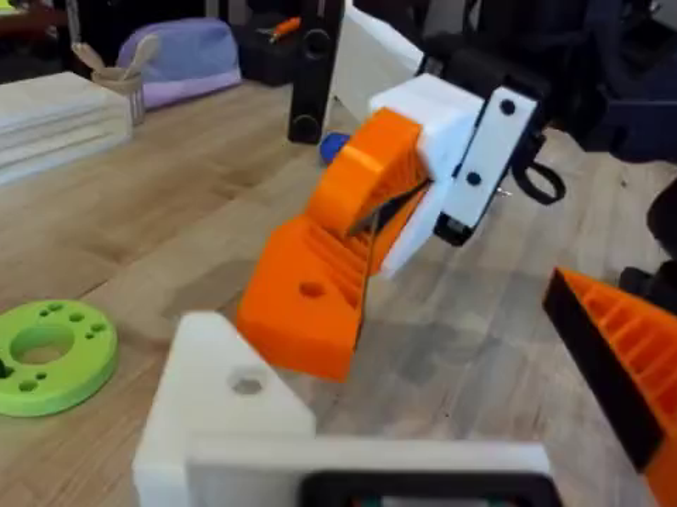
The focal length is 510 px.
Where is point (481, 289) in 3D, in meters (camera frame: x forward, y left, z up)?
(0.480, -0.131, -0.033)

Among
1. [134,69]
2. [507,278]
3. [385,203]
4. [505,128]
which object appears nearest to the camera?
[385,203]

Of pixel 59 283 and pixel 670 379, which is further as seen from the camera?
pixel 59 283

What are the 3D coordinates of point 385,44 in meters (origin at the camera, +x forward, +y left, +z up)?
(0.305, -0.027, 0.123)

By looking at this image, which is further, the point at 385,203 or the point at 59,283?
the point at 59,283

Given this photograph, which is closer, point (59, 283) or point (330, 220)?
point (330, 220)

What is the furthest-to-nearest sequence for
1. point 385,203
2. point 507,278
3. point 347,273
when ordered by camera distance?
point 507,278 > point 385,203 > point 347,273

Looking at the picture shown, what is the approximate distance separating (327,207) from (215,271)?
278 millimetres

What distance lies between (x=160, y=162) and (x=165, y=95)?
0.166 m

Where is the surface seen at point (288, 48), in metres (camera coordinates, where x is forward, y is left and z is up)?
(0.841, 0.082, 0.335)

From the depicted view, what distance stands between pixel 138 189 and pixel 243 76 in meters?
0.406

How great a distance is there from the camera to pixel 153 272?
428 millimetres

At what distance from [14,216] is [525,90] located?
0.448 metres

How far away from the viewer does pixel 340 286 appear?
170mm

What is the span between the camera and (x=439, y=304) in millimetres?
451

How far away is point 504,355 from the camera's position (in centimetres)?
41.2

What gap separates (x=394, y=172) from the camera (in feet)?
0.639

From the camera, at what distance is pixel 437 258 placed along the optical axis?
511 mm

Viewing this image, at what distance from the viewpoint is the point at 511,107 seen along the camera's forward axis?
9.25 inches

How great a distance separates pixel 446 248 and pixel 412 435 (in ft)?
0.771

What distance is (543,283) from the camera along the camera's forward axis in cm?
50.1

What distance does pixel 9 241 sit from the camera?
1.416 ft

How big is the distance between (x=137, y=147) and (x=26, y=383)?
1.228 feet
